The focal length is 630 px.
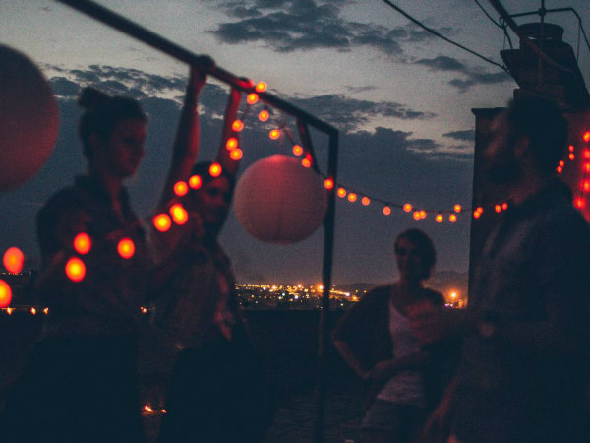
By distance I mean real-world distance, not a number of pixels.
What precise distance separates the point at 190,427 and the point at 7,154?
125 cm

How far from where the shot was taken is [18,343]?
24.2 ft

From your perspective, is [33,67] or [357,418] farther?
[357,418]

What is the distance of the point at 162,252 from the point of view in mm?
2422

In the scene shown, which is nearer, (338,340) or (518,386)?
(518,386)

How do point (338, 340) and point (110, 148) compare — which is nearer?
point (110, 148)

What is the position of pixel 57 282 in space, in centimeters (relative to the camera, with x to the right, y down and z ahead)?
(-69, 18, 189)

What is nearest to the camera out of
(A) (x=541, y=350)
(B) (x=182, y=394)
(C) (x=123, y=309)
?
(A) (x=541, y=350)

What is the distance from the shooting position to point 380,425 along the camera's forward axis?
2971 millimetres

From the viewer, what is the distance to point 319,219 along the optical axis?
11.2ft

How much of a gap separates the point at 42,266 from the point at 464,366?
134cm

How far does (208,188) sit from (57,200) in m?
0.79

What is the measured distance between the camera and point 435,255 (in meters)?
3.41

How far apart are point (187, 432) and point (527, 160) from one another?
157cm

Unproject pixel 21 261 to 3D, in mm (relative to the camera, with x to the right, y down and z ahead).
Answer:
(-837, 122, 1983)

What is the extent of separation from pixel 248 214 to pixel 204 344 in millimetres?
918

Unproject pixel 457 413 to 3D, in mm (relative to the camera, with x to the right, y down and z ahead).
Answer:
(515, 608, 1985)

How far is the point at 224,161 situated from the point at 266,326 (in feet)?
19.5

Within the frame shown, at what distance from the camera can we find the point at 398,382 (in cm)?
304

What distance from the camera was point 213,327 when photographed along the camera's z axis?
2.47 metres

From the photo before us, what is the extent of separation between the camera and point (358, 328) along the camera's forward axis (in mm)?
3349

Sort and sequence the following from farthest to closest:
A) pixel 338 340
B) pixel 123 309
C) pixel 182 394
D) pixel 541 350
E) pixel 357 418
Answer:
pixel 357 418 → pixel 338 340 → pixel 182 394 → pixel 123 309 → pixel 541 350

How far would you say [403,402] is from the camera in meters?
2.97
